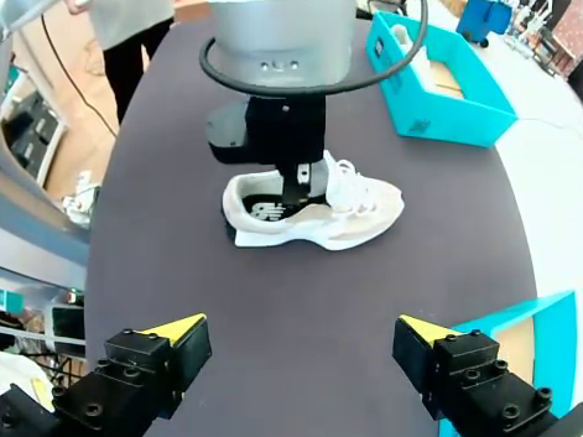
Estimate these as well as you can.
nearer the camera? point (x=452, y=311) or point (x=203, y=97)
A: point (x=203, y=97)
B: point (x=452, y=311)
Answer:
B
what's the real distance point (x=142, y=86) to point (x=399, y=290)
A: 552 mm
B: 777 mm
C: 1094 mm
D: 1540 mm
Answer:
B
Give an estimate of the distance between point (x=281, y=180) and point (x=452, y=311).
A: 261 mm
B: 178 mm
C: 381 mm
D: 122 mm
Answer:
C
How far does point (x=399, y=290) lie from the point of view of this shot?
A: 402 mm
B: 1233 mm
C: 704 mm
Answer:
A
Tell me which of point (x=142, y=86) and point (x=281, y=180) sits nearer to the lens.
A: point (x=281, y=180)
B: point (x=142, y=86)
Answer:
A
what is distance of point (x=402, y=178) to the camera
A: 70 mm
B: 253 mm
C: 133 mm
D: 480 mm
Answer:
D
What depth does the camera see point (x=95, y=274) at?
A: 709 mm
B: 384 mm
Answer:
B
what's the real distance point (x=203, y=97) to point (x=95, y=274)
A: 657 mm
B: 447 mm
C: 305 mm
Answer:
B
